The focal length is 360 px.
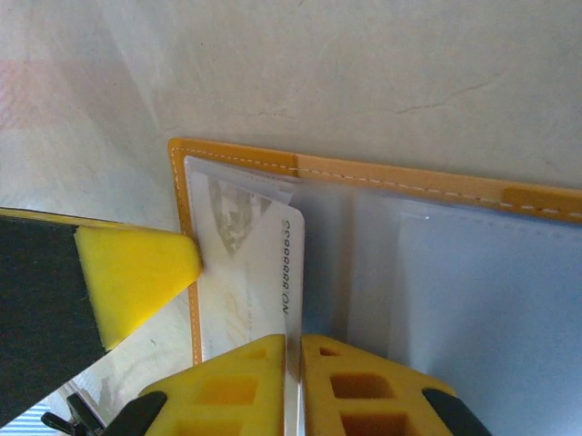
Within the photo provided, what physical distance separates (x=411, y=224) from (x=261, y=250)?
0.136 ft

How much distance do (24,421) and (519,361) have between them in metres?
0.550

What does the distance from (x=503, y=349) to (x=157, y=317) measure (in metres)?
0.159

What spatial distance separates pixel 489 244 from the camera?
0.064 meters

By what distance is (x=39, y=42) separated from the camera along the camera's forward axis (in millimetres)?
175

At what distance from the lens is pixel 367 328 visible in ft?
0.292

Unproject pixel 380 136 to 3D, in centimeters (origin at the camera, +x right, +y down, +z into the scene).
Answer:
(2.0, -1.7, 7.5)

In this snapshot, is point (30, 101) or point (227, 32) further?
point (30, 101)

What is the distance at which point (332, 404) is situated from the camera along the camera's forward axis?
59 millimetres

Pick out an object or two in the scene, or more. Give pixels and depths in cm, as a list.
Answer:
- grey-white credit card (250,273): 10.6 cm

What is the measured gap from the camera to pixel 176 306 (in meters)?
0.164

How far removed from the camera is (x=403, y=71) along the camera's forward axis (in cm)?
6.7

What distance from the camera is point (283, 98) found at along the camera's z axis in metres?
0.088

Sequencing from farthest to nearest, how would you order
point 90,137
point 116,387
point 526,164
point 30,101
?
point 116,387
point 30,101
point 90,137
point 526,164

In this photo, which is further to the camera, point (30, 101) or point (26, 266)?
point (30, 101)

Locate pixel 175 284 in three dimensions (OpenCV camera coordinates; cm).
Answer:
(-3.6, 2.1, 11.6)

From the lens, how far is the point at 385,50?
68mm

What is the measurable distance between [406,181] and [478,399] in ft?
0.157
